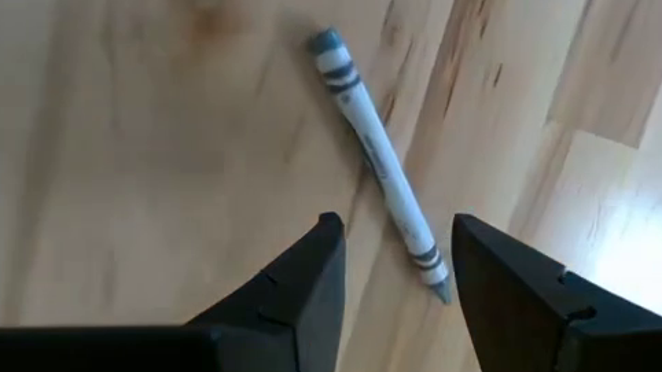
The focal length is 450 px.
To center the grey crayon at column 382, row 169 on the tool axis, the gripper moves 0.5 centimeters left and 0.7 centimeters up.
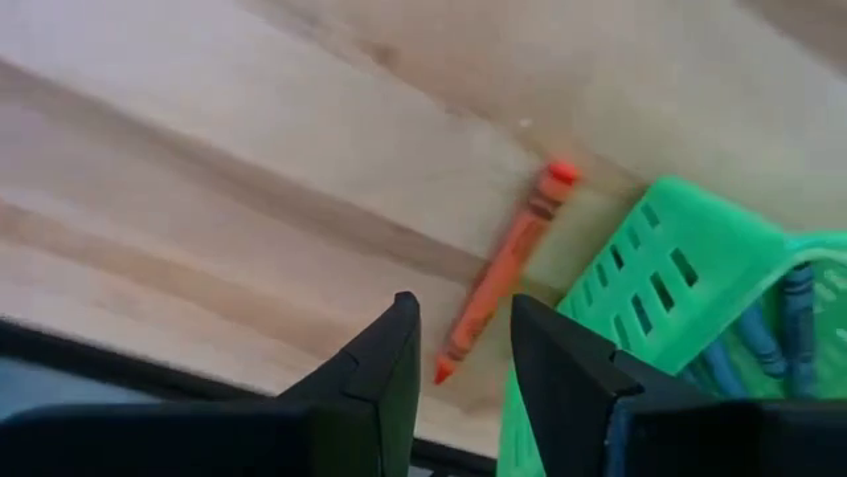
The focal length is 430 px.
To center the orange crayon on the tool axis, the gripper moves 1.2 centimeters right and 0.0 centimeters up.
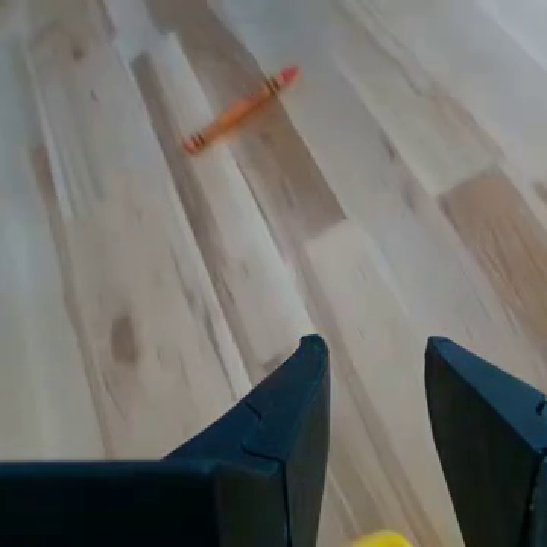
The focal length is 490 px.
To center the orange-red crayon at column 240, row 107 on the tool axis, the gripper moves 7.5 centimeters left and 4.4 centimeters up.
